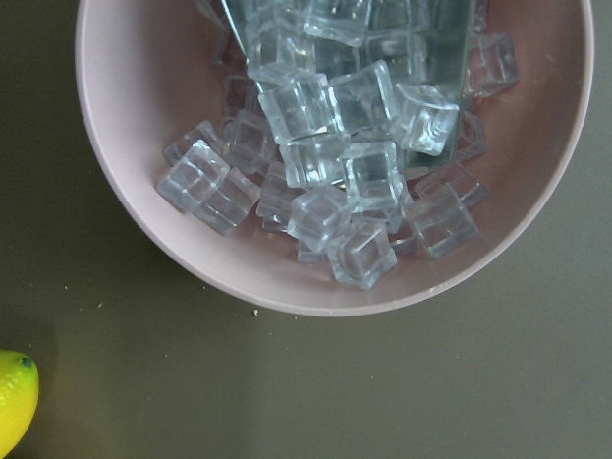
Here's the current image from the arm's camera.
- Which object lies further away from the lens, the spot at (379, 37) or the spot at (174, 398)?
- the spot at (174, 398)
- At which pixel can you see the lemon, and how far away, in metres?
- (7, 397), 0.254 m
